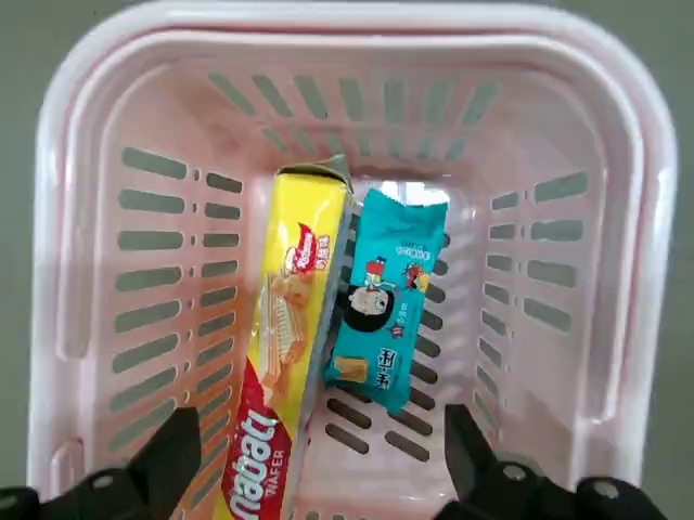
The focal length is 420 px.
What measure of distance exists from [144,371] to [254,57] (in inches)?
5.49

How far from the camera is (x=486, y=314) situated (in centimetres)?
24.5

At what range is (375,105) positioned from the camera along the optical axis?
17.2 cm

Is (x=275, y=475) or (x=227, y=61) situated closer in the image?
(x=227, y=61)

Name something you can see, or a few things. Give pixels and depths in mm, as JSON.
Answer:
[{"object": "pink basket", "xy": [98, 217], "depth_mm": 152}]

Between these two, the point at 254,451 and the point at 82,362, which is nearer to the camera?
the point at 82,362

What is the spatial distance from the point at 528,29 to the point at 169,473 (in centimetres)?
16.3

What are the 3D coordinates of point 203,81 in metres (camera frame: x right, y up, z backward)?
(-0.055, 0.068, -0.158)

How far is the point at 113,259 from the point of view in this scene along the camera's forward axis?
0.528 ft

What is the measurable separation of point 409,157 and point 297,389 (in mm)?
146

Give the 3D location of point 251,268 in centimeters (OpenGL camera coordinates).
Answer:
(-6.6, -0.4, -28.4)

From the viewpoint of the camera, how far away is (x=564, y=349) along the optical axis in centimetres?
14.9

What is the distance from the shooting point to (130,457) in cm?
18.1

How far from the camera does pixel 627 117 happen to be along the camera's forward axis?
0.388 ft

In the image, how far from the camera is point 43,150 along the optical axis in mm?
138

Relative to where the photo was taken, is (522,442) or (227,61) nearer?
(227,61)

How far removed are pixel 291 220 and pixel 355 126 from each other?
0.057m

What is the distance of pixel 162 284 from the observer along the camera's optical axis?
193 millimetres
